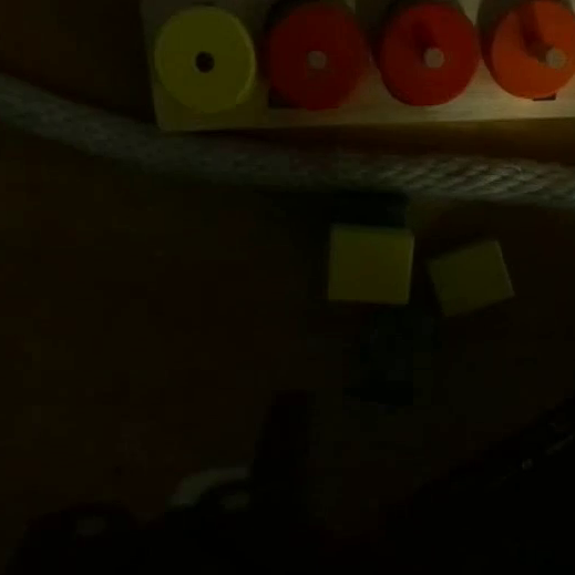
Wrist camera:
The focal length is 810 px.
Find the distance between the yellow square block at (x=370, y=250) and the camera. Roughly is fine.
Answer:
It's roughly 32 cm from the lens.
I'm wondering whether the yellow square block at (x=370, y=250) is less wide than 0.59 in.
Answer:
No.
